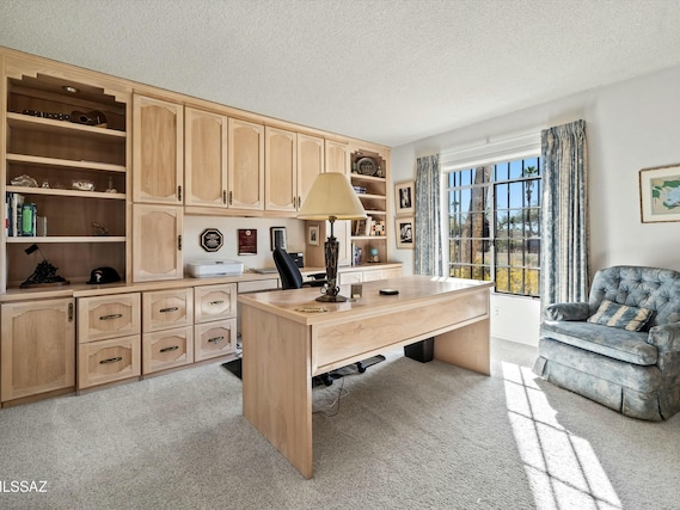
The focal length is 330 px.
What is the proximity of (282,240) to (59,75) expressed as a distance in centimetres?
259

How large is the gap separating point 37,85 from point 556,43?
3.99m

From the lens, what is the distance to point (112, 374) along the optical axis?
261cm

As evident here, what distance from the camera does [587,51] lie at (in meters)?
2.57

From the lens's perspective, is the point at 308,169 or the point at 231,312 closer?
the point at 231,312

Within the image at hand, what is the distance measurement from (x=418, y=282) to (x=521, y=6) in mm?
1907

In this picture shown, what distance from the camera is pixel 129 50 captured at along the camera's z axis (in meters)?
2.38

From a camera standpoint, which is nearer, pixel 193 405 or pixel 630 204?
pixel 193 405

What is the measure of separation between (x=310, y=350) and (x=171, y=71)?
255cm

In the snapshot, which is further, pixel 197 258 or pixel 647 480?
pixel 197 258

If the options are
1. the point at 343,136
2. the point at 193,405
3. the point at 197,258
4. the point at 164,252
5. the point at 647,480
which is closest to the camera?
the point at 647,480

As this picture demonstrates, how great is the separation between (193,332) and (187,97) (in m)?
2.23

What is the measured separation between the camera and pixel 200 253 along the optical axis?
12.1 ft

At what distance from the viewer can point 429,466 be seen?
172cm

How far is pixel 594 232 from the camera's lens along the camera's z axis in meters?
3.28

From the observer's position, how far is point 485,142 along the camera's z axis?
4.01 metres

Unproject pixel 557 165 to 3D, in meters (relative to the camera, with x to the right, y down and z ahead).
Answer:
(2.15, -0.89, 3.44)

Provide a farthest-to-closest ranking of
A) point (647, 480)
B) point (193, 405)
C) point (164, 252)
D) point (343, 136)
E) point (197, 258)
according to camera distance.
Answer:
1. point (343, 136)
2. point (197, 258)
3. point (164, 252)
4. point (193, 405)
5. point (647, 480)

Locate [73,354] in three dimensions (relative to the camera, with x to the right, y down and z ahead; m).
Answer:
(-2.03, 0.76, 2.45)

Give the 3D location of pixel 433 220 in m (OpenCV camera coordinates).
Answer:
(1.21, -0.46, 4.46)

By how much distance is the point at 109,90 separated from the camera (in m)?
2.75

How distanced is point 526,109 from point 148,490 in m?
4.47

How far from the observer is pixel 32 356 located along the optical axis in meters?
2.31
